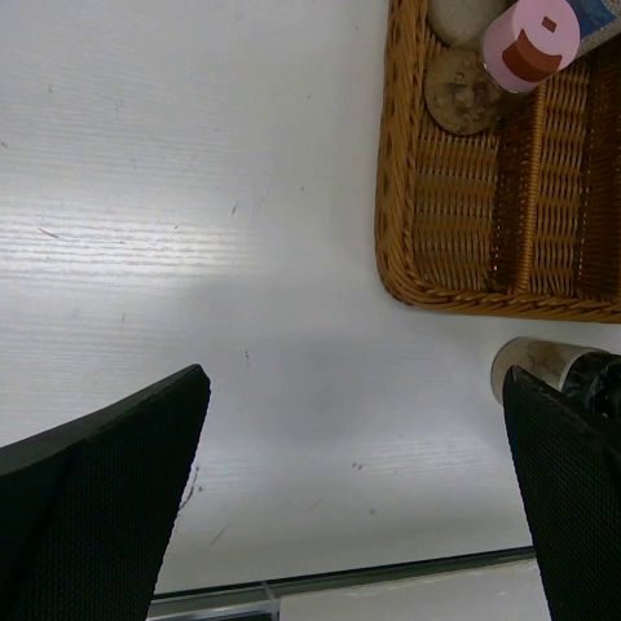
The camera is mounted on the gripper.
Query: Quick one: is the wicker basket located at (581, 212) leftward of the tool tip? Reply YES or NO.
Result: NO.
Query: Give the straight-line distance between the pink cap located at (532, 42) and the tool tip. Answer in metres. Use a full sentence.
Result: The gap between the jaw tips and the pink cap located at (532, 42) is about 0.24 metres.
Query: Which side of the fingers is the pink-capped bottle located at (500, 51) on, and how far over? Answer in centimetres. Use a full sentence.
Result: Lining my fingers up with the pink-capped bottle located at (500, 51) takes a sideways move of 8 centimetres right.
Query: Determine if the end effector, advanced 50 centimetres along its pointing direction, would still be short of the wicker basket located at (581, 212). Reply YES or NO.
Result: NO.
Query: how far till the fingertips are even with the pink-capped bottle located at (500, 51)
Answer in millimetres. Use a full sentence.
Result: The gripper's remaining advance to be level with the pink-capped bottle located at (500, 51) is 228 millimetres.
